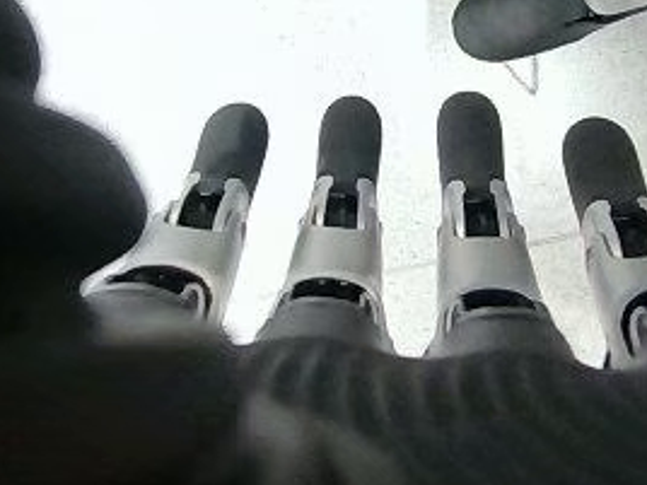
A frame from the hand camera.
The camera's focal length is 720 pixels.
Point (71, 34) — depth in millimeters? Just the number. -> 526
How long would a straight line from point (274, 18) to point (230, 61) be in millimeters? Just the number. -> 45
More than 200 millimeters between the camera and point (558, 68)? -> Yes.
